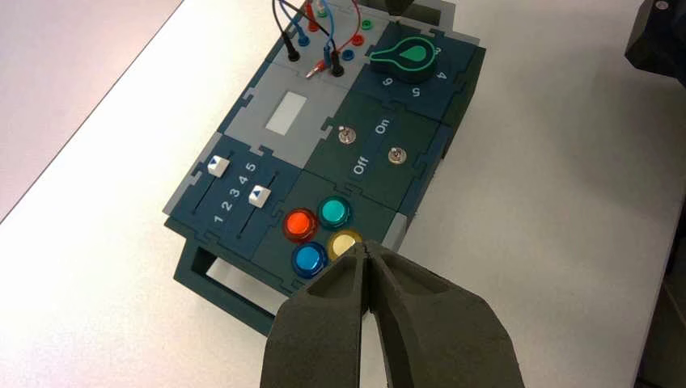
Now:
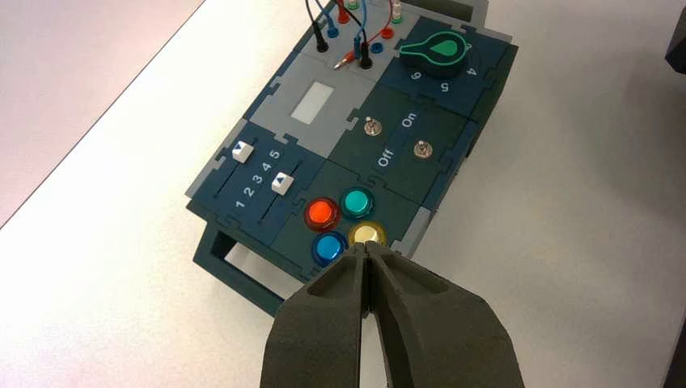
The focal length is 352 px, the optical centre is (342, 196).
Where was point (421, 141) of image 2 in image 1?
[394, 148]
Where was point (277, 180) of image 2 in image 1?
[253, 193]
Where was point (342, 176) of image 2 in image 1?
[319, 186]
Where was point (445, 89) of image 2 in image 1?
[416, 94]
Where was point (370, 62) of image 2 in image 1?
[342, 70]
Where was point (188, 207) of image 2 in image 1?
[166, 224]
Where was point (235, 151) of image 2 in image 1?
[210, 166]
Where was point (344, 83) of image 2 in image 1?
[316, 92]
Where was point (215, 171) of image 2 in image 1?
[192, 187]
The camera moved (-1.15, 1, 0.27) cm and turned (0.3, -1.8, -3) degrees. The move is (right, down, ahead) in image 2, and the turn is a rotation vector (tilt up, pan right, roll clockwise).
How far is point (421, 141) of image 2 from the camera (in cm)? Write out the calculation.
In image 1: (394, 148)
Lens distortion: small
Corrected for the turn = (394, 148) rotated by (-0.3, 1.8, 3) degrees = (408, 153)
Disparity in x = 408 - 421 = -13 px
Pixels from centre = 408 - 342 = 66 px
Depth = (focal length × move right - pixels from centre × move ahead) / disparity = (352 × (-1.15) - 66 × 0.27) / (-13) = (-404.8 - 17.82) / (-13) = -422.62 / (-13) = 32.5 cm
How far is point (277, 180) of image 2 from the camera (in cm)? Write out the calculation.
In image 1: (253, 193)
Lens distortion: small
Corrected for the turn = (253, 193) rotated by (-0.3, 1.8, 3) degrees = (265, 191)
Disparity in x = 265 - 277 = -12 px
Pixels from centre = 265 - 342 = -77 px
Depth = (focal length × move right - pixels from centre × move ahead) / disparity = (352 × (-1.15) - (-77) × 0.27) / (-12) = (-404.8 - (-20.79)) / (-12) = -384.01 / (-12) = 32.0 cm
